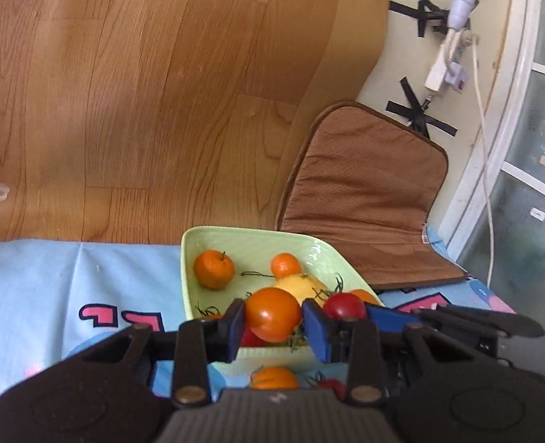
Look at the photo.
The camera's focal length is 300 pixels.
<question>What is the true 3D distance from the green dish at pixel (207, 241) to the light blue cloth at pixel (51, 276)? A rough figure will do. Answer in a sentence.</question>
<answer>The 3D distance between the green dish at pixel (207, 241) and the light blue cloth at pixel (51, 276) comes to 172 millimetres.</answer>
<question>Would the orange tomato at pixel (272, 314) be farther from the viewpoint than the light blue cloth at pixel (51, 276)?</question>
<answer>no</answer>
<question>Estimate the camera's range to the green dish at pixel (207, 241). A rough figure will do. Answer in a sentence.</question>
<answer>The green dish at pixel (207, 241) lies at roughly 307 millimetres from the camera.</answer>
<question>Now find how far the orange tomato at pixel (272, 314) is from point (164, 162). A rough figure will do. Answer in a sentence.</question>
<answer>The 3D distance between point (164, 162) and the orange tomato at pixel (272, 314) comes to 279 millimetres.</answer>
